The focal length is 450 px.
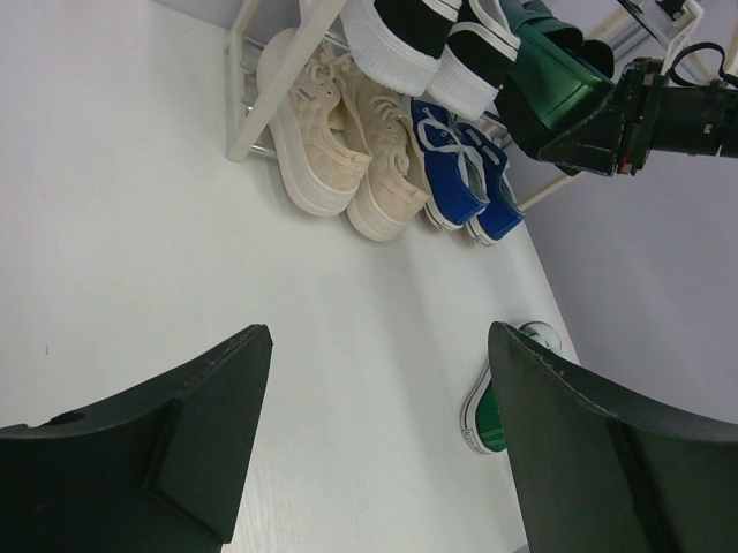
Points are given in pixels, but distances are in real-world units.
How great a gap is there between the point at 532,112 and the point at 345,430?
395 mm

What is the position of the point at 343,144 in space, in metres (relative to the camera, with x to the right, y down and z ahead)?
(-0.034, -0.141, 0.479)

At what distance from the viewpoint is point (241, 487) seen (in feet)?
0.391

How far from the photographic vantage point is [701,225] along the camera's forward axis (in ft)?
2.261

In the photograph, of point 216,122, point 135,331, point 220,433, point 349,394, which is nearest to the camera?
point 220,433

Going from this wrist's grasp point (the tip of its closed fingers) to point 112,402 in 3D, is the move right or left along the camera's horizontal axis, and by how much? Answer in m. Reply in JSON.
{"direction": "left", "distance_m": 0.050}

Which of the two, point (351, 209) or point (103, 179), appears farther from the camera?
point (351, 209)

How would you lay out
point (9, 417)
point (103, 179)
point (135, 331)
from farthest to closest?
point (103, 179) > point (135, 331) > point (9, 417)

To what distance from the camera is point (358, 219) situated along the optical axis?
1.789ft

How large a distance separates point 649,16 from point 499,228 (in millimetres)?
316

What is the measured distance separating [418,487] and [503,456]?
15.1 centimetres

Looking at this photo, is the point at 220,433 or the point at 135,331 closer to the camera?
the point at 220,433

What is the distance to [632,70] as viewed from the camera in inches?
15.41

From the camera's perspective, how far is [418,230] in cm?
65.3

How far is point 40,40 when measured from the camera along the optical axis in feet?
1.404

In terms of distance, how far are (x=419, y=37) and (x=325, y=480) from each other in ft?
1.287

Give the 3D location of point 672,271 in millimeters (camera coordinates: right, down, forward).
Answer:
(480, -10, 718)

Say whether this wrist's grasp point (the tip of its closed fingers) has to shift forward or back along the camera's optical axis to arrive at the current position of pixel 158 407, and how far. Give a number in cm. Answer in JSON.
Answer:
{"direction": "back", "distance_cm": 7.0}

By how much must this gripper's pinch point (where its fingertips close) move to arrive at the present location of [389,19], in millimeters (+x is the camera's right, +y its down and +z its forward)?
(10, -223, 203)

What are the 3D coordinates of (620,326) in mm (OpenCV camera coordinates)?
(427, 86, 776)

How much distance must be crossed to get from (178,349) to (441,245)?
0.407 meters

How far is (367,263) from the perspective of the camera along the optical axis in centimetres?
56.5

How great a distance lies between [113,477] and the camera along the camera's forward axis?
2.48 inches

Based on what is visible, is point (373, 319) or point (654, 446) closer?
point (654, 446)

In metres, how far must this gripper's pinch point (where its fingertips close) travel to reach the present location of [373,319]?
0.384

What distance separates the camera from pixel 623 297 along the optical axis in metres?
0.775

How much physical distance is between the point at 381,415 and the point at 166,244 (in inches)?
10.89
